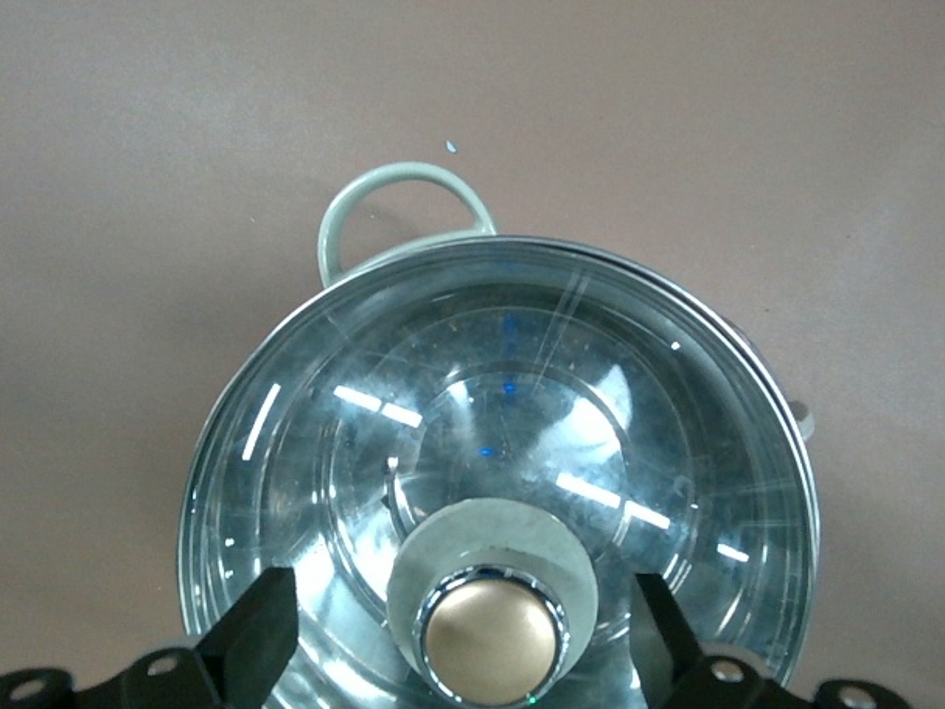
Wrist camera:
1. If the lid slid steadily leftward across the picture while the pale loop handle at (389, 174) stayed put, would their side-to-side gap shrink at first?
yes
2. Does reaching the tan knob with the camera take a longer move than reaching the pale loop handle?
no
3. Suppose the lid is pushed on its left side, camera view. Does it slide toward the pale loop handle?
no
4. With only the camera's flash as light, would the lid receive less flash light than the tan knob?
yes
